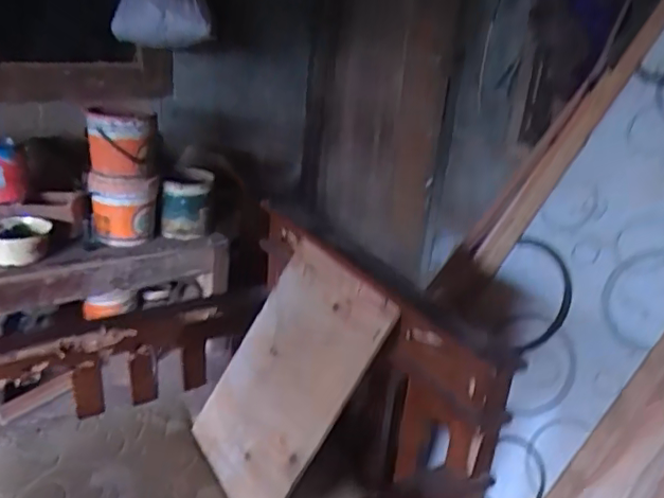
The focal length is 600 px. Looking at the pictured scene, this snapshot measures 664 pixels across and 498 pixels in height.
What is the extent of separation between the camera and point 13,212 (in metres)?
1.620

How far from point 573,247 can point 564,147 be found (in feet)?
0.844

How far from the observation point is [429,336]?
85.7cm

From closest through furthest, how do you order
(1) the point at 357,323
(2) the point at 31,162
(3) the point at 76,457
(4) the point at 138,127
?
(1) the point at 357,323
(3) the point at 76,457
(4) the point at 138,127
(2) the point at 31,162

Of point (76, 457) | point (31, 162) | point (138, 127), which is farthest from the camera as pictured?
point (31, 162)

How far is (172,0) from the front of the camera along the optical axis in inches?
70.01

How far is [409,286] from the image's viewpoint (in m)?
1.028

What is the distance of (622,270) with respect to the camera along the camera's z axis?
1030 mm

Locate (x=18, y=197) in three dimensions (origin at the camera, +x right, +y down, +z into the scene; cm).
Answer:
(-84.2, -13.8, 162.2)

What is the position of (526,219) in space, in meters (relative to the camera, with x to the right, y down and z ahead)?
(0.381, -0.057, 1.154)

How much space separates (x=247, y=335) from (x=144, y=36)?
1226mm

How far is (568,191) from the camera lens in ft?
3.779

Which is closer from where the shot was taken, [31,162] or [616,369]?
[616,369]

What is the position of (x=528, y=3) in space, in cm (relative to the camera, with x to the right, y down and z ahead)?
(65.8, -81.8, 197.2)

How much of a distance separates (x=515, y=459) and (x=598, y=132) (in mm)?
658

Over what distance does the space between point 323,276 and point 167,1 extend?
1.188 metres

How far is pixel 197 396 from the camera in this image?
1.157 metres

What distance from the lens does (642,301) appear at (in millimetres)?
982

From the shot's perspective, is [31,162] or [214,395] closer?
[214,395]

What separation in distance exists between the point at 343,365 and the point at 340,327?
0.062m

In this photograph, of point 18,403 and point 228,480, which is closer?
point 228,480

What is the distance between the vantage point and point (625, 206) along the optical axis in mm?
1092

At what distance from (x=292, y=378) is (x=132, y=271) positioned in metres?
0.871
